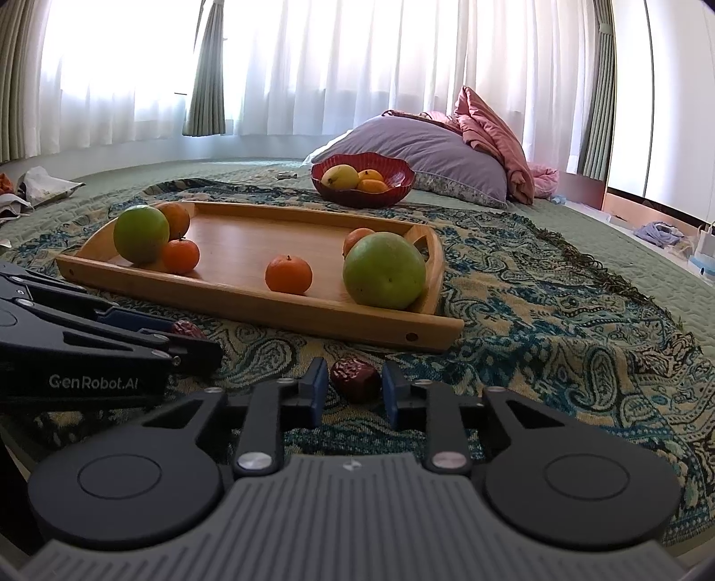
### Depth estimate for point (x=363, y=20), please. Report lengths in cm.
134.9cm.

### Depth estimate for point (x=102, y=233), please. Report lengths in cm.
28.5cm.

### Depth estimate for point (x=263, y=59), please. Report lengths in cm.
151.1cm.

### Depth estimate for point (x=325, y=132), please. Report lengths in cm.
165.6cm.

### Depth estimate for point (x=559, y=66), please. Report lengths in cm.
124.1cm.

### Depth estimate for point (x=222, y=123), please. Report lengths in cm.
162.6cm.

